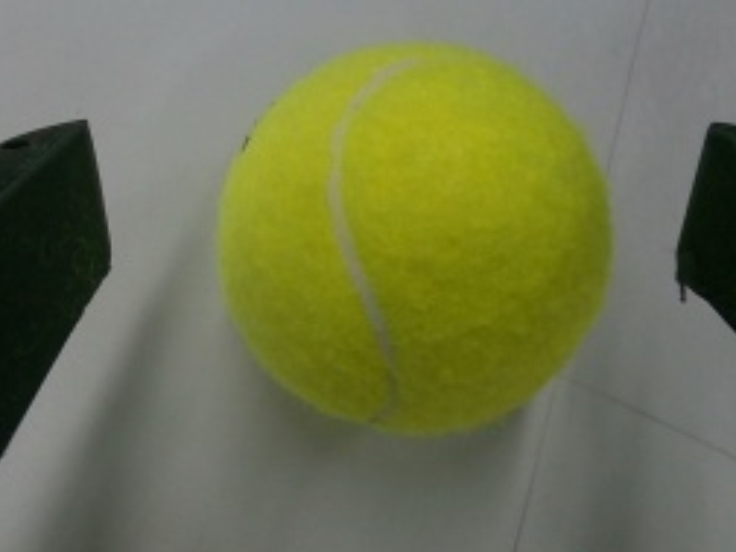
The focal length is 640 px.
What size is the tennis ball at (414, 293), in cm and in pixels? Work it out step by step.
Actual span ≈ 5.9 cm
Opposite edges: (414, 45), (414, 433)
Apparent span = 433 − 45 = 388 px
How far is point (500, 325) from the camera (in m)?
0.084
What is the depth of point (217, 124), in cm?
15.3
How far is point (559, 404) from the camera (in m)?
0.141
